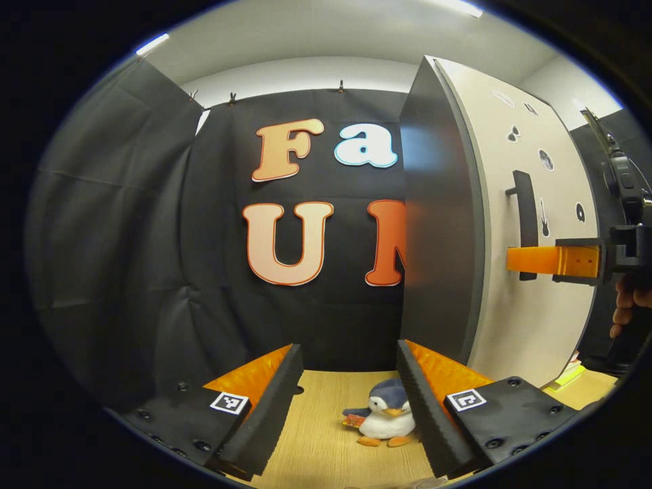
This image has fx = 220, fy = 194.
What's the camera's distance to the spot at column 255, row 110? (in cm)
about 79.3 centimetres
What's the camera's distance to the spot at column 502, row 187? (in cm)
about 20.8 centimetres
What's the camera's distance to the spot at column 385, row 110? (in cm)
about 74.8 centimetres
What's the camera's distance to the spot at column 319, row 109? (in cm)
about 77.2 centimetres
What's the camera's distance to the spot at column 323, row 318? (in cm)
about 67.4 centimetres
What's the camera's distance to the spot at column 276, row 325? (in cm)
about 70.6 centimetres
